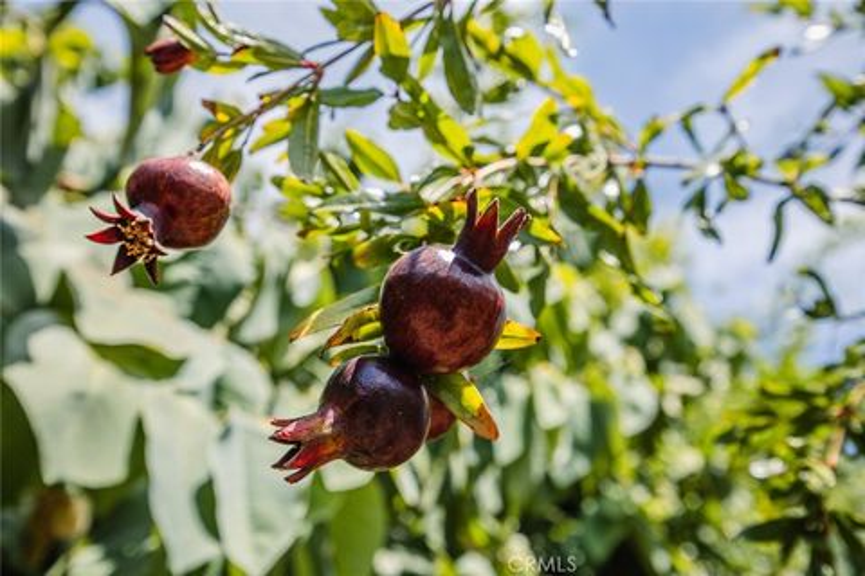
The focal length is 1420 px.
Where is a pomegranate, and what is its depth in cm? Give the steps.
Pixel: (449, 296)
Opposite edges: (409, 364), (498, 202)
Apparent size = √((498 − 409)² + (364 − 202)²) = 185 px
Real size ≈ 7.7 cm
Depth = focal length × real size ÷ apparent size = 1420 × 7.7 ÷ 185 = 59.1 cm
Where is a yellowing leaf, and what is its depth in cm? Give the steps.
Pixel: (464, 402)
Opposite edges: (427, 377), (498, 436)
Apparent size = √((498 − 427)² + (436 − 377)²) = 92 px
Real size ≈ 3.9 cm
Depth = focal length × real size ÷ apparent size = 1420 × 3.9 ÷ 92 = 60.2 cm
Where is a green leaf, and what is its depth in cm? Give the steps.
Pixel: (458, 67)
Opposite edges: (446, 20), (469, 112)
Apparent size = √((469 − 446)² + (112 − 20)²) = 95 px
Real size ≈ 5.3 cm
Depth = focal length × real size ÷ apparent size = 1420 × 5.3 ÷ 95 = 79.2 cm
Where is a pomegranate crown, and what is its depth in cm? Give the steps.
Pixel: (128, 238)
Opposite edges: (92, 207), (157, 283)
Apparent size = √((157 − 92)² + (283 − 207)²) = 100 px
Real size ≈ 4.4 cm
Depth = focal length × real size ÷ apparent size = 1420 × 4.4 ÷ 100 = 62.5 cm
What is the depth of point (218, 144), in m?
0.73
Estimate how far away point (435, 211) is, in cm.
74.4
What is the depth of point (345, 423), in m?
0.57
